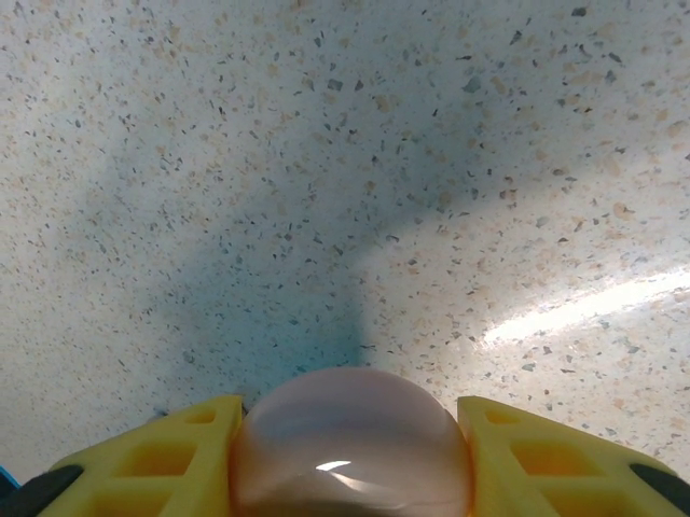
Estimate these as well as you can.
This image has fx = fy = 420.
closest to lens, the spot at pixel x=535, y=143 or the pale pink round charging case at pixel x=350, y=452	pale pink round charging case at pixel x=350, y=452
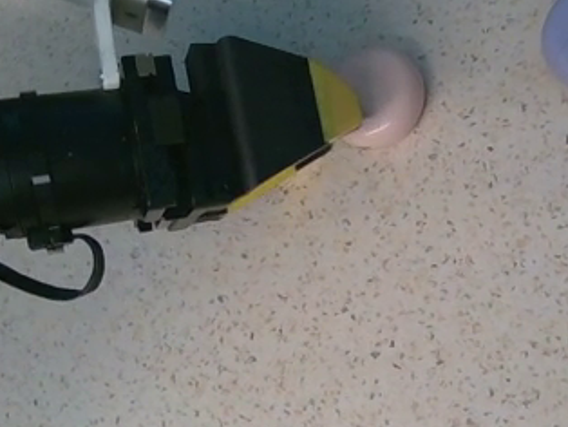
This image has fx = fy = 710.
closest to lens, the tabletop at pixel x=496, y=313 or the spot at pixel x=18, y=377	tabletop at pixel x=496, y=313
